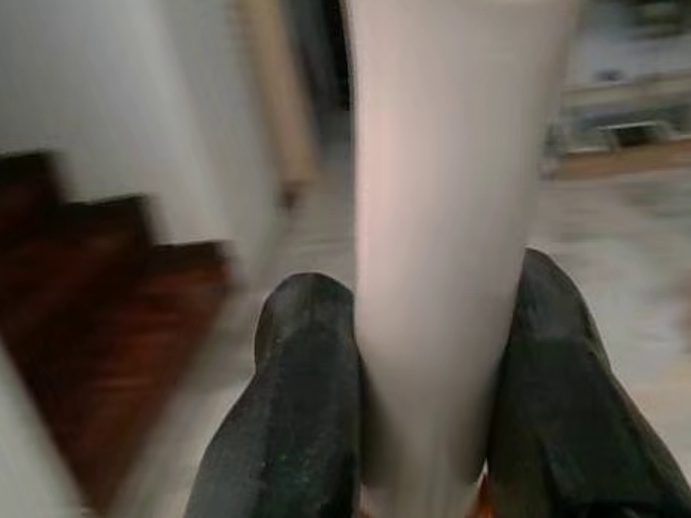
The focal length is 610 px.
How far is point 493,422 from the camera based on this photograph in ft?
0.263

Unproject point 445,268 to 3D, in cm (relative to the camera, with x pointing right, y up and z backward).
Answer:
(1.1, -0.1, -6.7)

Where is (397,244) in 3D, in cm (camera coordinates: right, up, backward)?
(0.6, 0.2, -6.7)

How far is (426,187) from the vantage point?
0.208 ft

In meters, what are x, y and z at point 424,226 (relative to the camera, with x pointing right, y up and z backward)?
(0.008, 0.003, -0.065)

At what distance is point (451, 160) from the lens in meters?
0.063

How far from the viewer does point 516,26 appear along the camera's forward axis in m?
0.072

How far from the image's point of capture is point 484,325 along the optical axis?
0.235 feet

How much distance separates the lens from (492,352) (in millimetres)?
75

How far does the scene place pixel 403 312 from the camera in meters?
0.070

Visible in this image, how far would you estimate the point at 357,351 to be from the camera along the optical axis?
78 mm

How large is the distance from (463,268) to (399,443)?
2.7cm

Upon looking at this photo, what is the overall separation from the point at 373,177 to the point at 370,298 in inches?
0.60

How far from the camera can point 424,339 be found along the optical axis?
0.071 metres
